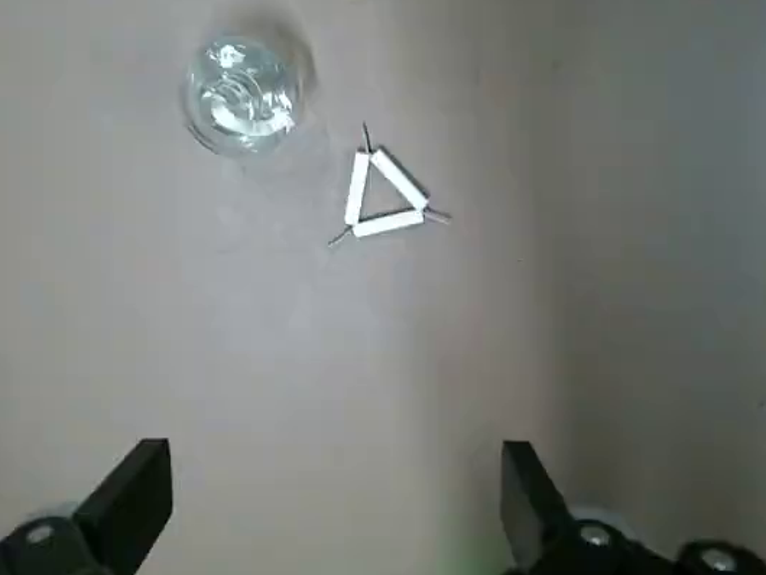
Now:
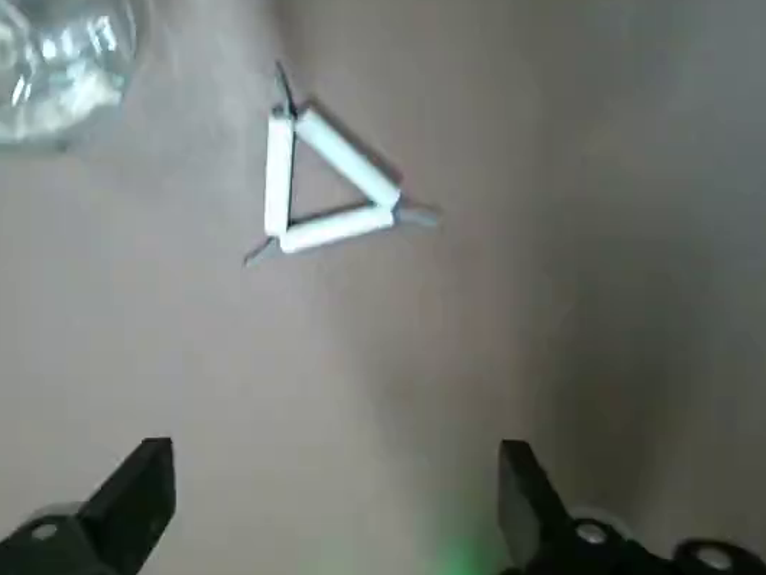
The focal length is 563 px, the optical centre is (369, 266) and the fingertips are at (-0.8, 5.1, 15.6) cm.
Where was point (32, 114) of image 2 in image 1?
[258, 126]
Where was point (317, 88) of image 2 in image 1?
[384, 141]
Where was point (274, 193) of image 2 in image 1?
[353, 198]
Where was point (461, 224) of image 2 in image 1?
[467, 225]
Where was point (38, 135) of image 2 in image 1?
[259, 136]
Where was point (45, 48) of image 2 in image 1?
[262, 99]
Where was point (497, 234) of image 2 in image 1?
[488, 234]
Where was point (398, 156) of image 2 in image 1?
[428, 182]
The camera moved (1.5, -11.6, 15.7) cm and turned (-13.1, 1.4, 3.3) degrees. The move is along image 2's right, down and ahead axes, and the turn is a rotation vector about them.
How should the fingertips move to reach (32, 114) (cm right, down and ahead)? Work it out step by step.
In image 1: (258, 126)
Lens distortion: small
With the camera's turn undone = (258, 126) rotated by (13.1, -1.4, -3.3) degrees = (220, -15)
Disparity in x = 220 − 32 = 188 px
Pixels from centre = 220 − 369 = -149 px
Depth = (focal length × move right − pixels from centre × move ahead) / disparity = (563 × 1.5 − (-149) × 15.7) / 188 = (844.5 − (-2339.3)) / 188 = 3183.8 / 188 = 16.9 cm
Right of the camera = (x − centre x) × depth / focal length = (32 − 369) × 16.9 / 563 = -10.1 cm
Down from the camera = (y − centre y) × depth / focal length = (114 − 266) × 16.9 / 563 = -4.6 cm
Offset = (right, down, depth) − fingertips = (-10.1, -4.6, 16.9) − (-0.8, 5.1, 15.6) = (-9.3, -9.7, 1.3) cm
Would closing now pinch that exact spot? no
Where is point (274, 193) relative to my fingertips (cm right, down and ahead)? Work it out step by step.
In image 1: (353, 198)
Lens distortion: small
With the camera's turn undone = (353, 198) rotated by (13.1, -1.4, -3.3) degrees = (330, 63)
Disparity in y = 63 − 193 = -130 px
Pixels from centre = 63 − 266 = -203 px
Depth = (focal length × move down − pixels from centre × move ahead) / disparity = (563 × (-11.6) − (-203) × 15.7) / (-130) = (-6530.8 − (-3187.1)) / (-130) = -3343.7 / (-130) = 25.7 cm
Right of the camera = (x − centre x) × depth / focal length = (274 − 369) × 25.7 / 563 = -4.3 cm
Down from the camera = (y − centre y) × depth / focal length = (193 − 266) × 25.7 / 563 = -3.3 cm
Offset = (right, down, depth) − fingertips = (-4.3, -3.3, 25.7) − (-0.8, 5.1, 15.6) = (-3.5, -8.4, 10.1) cm
Would closing now pinch that exact spot? no
